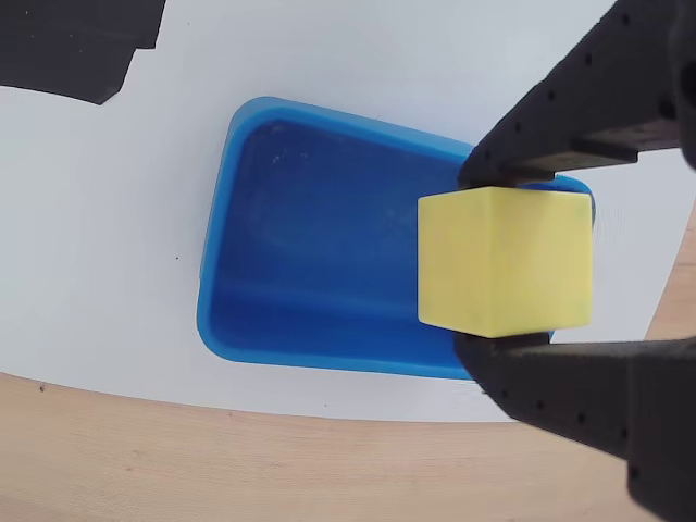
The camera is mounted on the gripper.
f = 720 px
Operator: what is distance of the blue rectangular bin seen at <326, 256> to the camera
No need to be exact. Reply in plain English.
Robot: I'd estimate 0.25 m.
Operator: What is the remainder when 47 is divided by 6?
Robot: The remainder is 5.
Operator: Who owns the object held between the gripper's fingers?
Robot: Can't tell from the photo.
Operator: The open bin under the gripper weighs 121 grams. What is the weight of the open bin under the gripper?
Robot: The bin weighs 121 grams.
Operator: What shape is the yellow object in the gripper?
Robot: A cube.
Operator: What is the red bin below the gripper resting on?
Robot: The bin is blue, not red, and it rests on a white surface.
